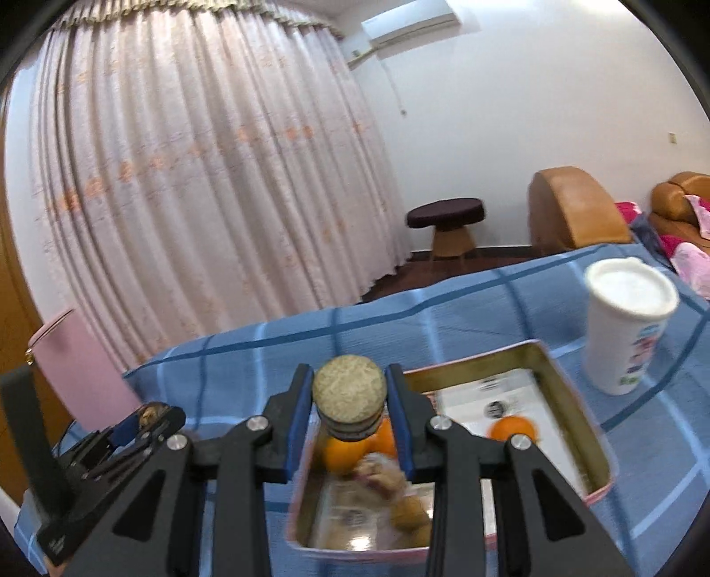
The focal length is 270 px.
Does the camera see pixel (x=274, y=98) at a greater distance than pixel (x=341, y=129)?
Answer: no
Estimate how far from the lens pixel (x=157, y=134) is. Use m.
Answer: 0.8 metres
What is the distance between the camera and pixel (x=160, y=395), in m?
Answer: 0.4 metres
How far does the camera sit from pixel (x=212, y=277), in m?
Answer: 1.1 metres
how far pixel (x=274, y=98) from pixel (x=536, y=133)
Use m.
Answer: 2.0 metres
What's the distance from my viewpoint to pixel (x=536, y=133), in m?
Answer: 1.5 metres
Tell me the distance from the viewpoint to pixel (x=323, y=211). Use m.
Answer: 1.7 metres
